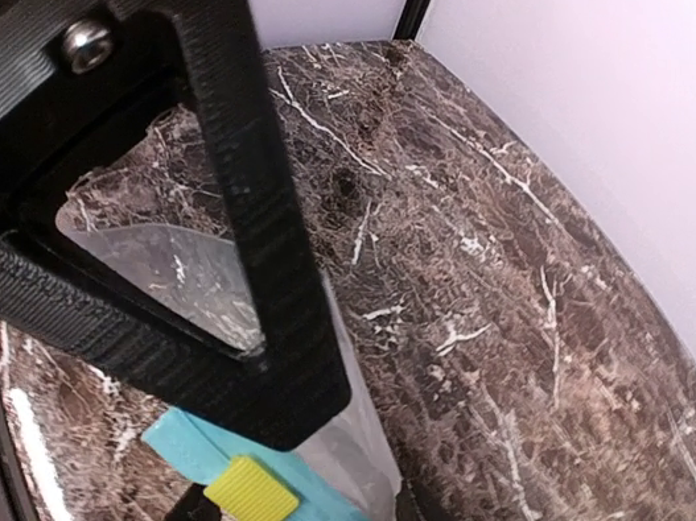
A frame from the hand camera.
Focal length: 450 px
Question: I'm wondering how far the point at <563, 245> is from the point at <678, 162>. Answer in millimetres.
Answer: 202 millimeters.

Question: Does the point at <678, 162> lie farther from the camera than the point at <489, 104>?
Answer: No.

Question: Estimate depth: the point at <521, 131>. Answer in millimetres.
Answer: 666 millimeters.

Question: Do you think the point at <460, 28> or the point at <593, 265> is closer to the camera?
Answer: The point at <593, 265>.

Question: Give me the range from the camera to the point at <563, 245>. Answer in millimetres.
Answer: 525 millimeters.

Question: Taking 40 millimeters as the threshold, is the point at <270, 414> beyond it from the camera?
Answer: Yes.

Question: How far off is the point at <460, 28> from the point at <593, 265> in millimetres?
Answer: 450 millimeters.

